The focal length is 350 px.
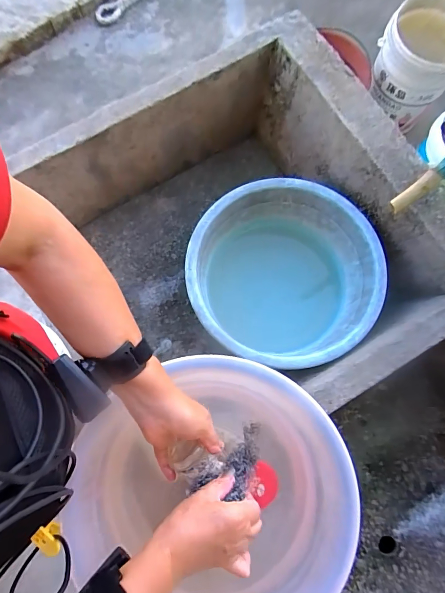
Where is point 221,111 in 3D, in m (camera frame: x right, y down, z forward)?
(-0.004, -0.383, 0.784)

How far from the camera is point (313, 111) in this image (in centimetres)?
71.4

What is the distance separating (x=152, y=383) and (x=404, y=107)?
148.8 centimetres

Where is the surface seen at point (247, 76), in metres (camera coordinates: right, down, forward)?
(0.046, -0.432, 0.754)

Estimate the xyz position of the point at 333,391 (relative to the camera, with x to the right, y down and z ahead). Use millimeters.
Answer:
(170, 149, 538)

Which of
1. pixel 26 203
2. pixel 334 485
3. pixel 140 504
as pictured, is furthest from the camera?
pixel 140 504

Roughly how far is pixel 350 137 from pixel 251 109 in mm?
259

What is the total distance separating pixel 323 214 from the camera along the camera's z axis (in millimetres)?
711

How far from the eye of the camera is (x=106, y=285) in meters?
0.348

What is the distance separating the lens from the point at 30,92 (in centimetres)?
155.3

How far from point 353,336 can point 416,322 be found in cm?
9.9

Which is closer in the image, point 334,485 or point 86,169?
point 334,485

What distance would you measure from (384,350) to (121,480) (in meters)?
0.450

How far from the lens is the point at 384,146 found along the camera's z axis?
65.6 cm

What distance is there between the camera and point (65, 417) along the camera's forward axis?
323 mm

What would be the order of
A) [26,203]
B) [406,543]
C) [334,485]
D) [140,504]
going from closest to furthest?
[26,203], [334,485], [140,504], [406,543]

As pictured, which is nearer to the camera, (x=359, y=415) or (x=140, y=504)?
(x=140, y=504)

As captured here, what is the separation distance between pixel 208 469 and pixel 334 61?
2.426 ft

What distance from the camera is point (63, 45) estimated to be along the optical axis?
1.565 m

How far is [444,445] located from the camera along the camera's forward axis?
2.296ft

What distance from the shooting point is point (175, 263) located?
79.2cm

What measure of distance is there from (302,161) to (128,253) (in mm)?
418

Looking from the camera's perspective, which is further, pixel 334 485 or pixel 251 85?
pixel 251 85
